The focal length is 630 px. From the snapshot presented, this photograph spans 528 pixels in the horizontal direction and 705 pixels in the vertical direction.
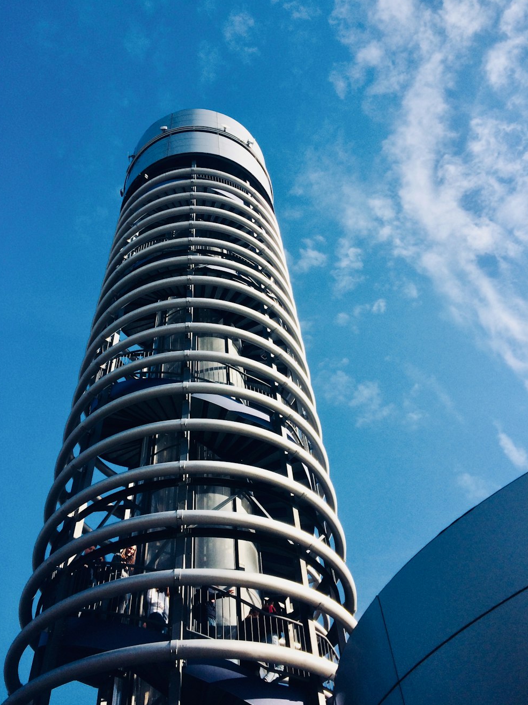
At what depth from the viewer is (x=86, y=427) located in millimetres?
16566

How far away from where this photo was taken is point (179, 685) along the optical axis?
415 inches

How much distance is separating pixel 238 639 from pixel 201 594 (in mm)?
1260

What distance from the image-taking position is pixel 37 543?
1534cm

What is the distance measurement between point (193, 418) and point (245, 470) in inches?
103

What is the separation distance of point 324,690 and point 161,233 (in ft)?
49.7

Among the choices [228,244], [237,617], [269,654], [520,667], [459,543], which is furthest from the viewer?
[228,244]

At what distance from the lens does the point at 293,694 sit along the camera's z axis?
11993 mm

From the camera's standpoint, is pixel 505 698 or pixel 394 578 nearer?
pixel 505 698

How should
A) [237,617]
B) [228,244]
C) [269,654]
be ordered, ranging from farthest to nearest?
[228,244]
[237,617]
[269,654]

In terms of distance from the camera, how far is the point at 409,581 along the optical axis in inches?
365

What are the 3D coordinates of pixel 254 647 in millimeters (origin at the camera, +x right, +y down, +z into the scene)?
(-171, 5208, 11134)

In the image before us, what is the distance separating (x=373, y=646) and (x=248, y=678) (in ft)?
10.6

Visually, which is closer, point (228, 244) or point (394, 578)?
point (394, 578)

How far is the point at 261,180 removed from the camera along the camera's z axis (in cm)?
2935

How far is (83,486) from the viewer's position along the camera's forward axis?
1581cm

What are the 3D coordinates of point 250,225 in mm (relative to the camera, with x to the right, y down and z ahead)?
(-523, -4744, 23567)

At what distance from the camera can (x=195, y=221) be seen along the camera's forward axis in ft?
72.0

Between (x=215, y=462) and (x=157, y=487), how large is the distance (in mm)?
1905

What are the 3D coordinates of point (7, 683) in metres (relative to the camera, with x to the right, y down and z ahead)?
(-5.66, 7.28, 13.86)

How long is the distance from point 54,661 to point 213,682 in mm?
3271

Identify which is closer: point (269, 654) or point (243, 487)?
point (269, 654)

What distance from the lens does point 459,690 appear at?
25.4 feet
